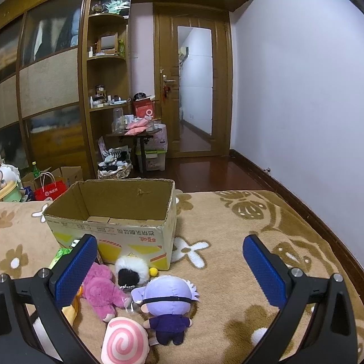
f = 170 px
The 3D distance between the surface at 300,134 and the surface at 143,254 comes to 1309 mm.
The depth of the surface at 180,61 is 1630 mm.
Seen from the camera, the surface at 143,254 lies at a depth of 261 mm.
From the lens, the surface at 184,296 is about 199 mm away.
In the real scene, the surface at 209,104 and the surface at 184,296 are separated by 2047 mm, point to point.
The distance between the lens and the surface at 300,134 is 1031 mm.
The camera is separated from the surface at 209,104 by 1910 mm.
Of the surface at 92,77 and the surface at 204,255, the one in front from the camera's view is the surface at 204,255.
